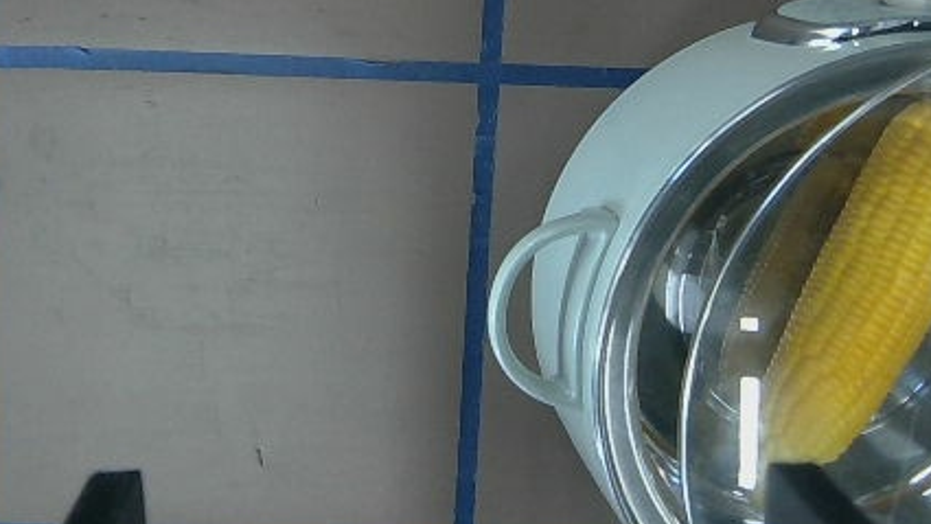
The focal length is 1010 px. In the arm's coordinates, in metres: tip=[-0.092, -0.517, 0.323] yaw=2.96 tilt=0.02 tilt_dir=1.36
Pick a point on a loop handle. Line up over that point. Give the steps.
Loop handle: pixel (537, 299)
Spot straight below the gripper: (394, 159)
Gap right in the image: about 0.059 m
Gap up in the image: about -0.052 m
Image right, in the arm's axes = (cos(yaw), sin(yaw)) = (cos(2.96), sin(2.96)) = (-0.984, 0.181)
Image up, in the arm's axes = (-sin(yaw), cos(yaw)) = (-0.181, -0.984)
Move = gap right * image right + gap up * image up = 0.059 * (-0.984, 0.181) + (-0.052) * (-0.181, -0.984) = (-0.049, 0.062) m
Target = tip + move = (-0.092, -0.517) + (-0.049, 0.062) = (-0.141, -0.455) m
Distance to move = sqrt((-0.049)^2 + 0.062^2) = 0.079 m
Lined up already (within 0.02 m)? 0.079 >= 0.02, so no
